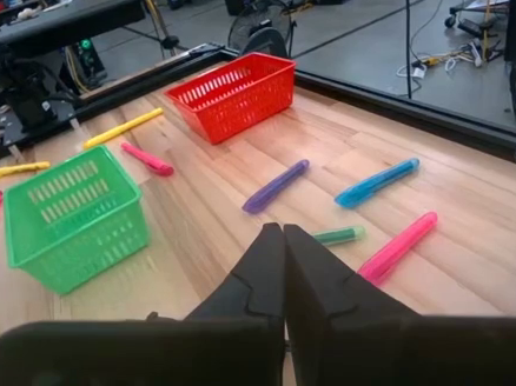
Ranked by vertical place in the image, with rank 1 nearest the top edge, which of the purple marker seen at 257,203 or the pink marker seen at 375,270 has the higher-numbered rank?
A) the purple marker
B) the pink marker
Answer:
B)
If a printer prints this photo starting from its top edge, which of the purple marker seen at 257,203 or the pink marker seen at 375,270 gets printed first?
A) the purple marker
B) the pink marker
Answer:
A)
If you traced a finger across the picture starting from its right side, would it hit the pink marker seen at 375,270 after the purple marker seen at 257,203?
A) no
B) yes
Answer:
A)
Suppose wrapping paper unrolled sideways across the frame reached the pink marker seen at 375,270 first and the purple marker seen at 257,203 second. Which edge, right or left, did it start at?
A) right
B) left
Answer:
A)
